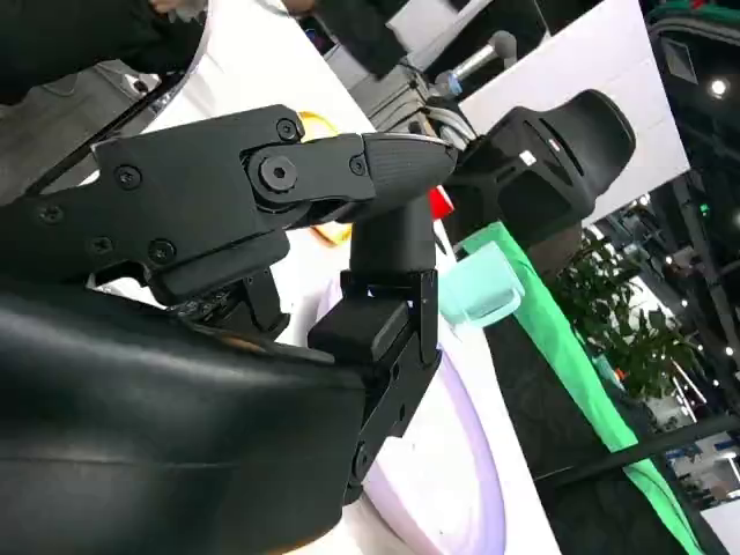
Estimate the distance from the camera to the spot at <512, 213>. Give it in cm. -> 129.9
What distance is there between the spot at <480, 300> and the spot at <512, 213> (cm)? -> 85.3
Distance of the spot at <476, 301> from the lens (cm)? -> 52.5
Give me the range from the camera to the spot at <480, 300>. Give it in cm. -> 52.4
